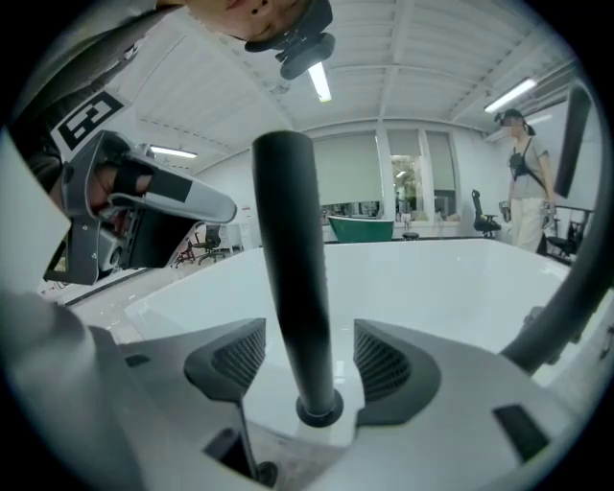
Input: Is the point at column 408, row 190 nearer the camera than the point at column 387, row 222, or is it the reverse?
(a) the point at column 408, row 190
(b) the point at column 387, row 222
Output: (b)
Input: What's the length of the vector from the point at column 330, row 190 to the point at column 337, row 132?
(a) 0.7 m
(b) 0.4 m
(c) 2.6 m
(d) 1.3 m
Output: (d)
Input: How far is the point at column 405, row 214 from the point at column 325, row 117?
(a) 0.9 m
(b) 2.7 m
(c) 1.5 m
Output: (b)
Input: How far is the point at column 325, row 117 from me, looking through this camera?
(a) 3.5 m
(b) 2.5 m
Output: (b)
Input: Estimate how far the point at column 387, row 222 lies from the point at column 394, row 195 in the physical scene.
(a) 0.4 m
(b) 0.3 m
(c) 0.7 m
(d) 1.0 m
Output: (d)
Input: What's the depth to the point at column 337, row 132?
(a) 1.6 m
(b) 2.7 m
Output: (b)
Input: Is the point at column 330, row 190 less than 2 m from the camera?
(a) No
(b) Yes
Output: (a)
